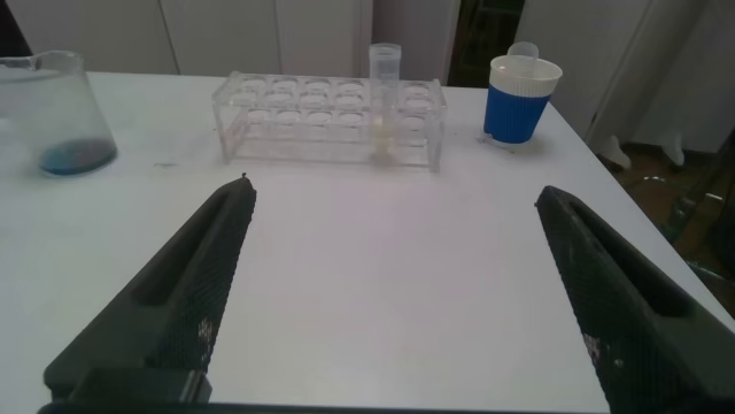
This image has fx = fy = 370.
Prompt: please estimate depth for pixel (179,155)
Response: roughly 42.4 centimetres

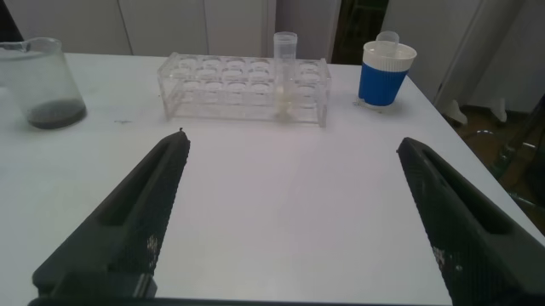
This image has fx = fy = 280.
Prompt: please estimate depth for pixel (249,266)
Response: roughly 24.5 centimetres

